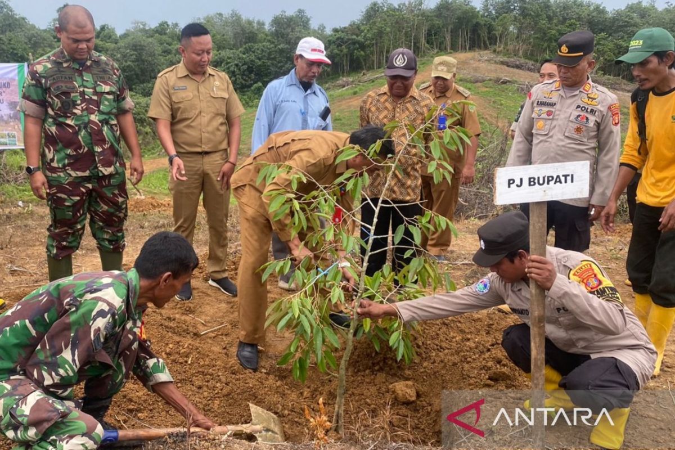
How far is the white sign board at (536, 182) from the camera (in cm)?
206.2
